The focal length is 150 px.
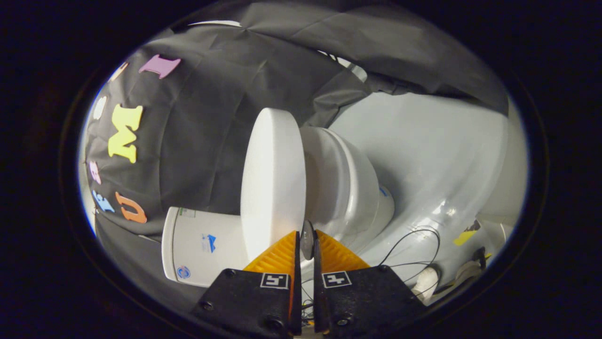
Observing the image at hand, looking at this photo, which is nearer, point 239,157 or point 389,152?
point 389,152

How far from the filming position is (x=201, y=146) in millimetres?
741

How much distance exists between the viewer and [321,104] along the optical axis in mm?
880

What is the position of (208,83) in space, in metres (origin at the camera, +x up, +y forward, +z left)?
(0.547, 0.540, 0.523)

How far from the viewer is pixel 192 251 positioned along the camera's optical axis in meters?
0.308

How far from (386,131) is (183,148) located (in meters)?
1.104

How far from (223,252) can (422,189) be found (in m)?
0.736

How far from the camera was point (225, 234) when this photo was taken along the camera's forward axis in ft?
1.525

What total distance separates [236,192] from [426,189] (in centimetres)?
116.7

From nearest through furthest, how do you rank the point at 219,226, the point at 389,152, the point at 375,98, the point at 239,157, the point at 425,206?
the point at 425,206 < the point at 219,226 < the point at 389,152 < the point at 375,98 < the point at 239,157

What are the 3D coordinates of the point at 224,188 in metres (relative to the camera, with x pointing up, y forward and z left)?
(-0.141, 0.991, 0.590)

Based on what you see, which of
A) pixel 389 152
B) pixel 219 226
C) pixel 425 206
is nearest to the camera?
pixel 425 206

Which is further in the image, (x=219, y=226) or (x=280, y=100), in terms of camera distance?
(x=280, y=100)

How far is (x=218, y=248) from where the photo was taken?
0.391m

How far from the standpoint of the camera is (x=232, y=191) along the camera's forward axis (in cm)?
104.1

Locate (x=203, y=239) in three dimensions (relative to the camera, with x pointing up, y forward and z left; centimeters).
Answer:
(-27.2, 38.4, 35.3)

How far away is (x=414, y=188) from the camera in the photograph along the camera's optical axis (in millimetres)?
443

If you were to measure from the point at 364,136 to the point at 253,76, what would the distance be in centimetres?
71.5

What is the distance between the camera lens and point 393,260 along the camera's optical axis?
1.275 ft

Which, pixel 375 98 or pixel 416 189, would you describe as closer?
pixel 416 189

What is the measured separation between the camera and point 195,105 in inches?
22.95

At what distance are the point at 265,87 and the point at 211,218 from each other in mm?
804

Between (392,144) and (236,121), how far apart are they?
2.742 ft
